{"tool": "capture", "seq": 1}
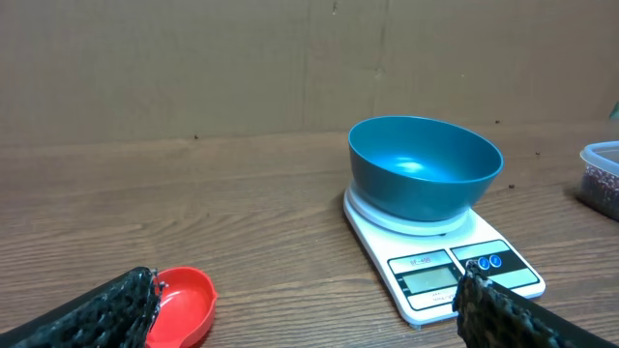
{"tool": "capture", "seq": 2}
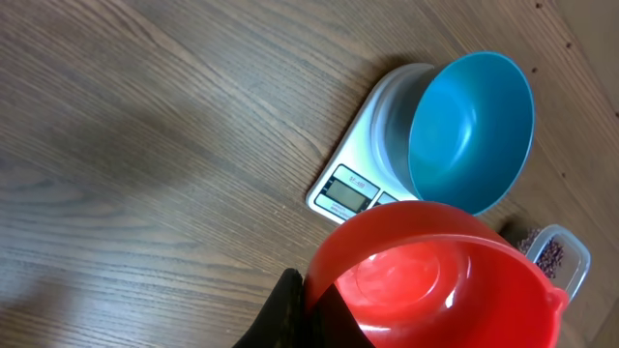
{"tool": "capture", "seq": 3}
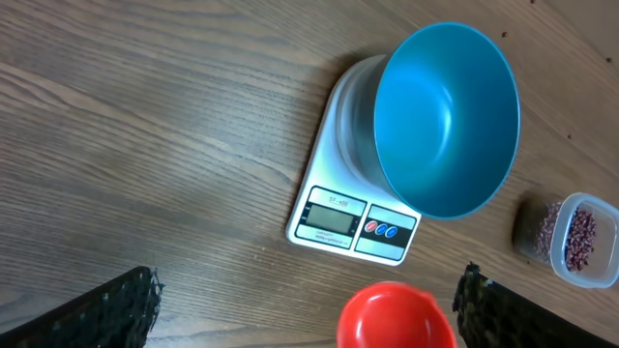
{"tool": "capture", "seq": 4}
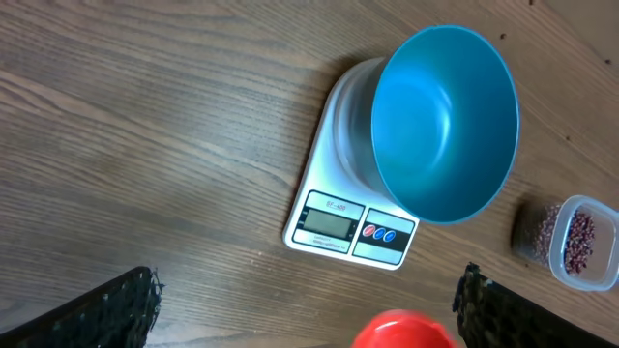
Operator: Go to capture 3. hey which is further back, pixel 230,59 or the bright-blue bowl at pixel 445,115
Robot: The bright-blue bowl at pixel 445,115
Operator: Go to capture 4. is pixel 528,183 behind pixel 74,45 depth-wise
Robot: Yep
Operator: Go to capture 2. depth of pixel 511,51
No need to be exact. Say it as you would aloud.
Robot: Forty-four centimetres
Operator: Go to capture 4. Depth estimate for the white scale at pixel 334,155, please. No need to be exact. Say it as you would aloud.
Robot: Thirty-one centimetres
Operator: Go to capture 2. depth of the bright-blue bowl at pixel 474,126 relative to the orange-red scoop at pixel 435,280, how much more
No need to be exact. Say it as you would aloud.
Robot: Twenty-eight centimetres
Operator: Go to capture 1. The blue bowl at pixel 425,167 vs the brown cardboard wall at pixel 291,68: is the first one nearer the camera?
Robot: Yep
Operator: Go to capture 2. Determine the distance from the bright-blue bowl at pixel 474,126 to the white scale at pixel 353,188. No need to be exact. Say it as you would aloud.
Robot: Seventeen centimetres
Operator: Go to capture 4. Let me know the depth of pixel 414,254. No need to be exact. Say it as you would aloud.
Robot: Thirty-nine centimetres
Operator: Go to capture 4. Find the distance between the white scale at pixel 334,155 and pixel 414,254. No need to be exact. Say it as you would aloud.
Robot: Eighteen centimetres
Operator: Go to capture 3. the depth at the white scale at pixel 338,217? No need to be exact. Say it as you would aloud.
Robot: Thirty-two centimetres
